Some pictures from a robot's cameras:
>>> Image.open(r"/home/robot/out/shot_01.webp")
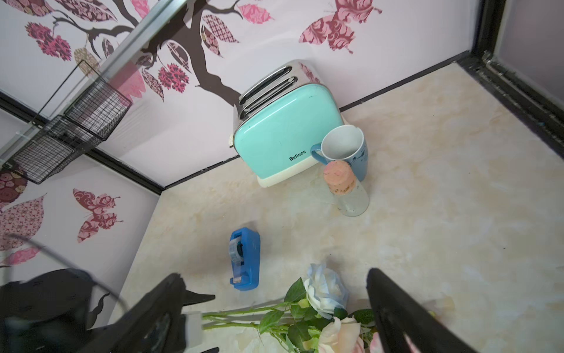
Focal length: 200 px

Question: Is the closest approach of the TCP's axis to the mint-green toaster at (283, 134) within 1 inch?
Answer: No.

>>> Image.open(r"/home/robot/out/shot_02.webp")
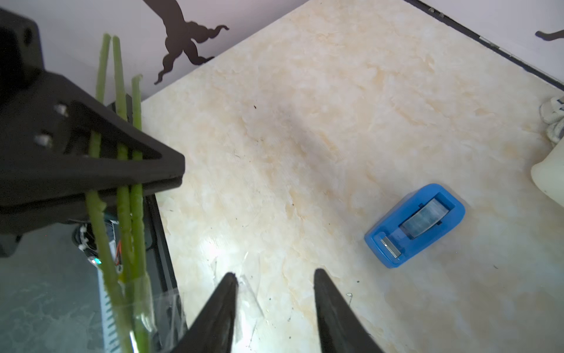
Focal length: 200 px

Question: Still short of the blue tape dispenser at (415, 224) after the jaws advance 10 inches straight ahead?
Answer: No.

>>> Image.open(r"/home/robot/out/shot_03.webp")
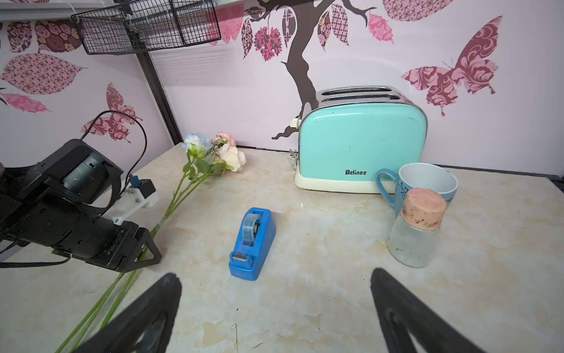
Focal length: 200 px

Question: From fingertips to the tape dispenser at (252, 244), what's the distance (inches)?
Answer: Right now, the tape dispenser at (252, 244) is 11.0 inches from the gripper tips.

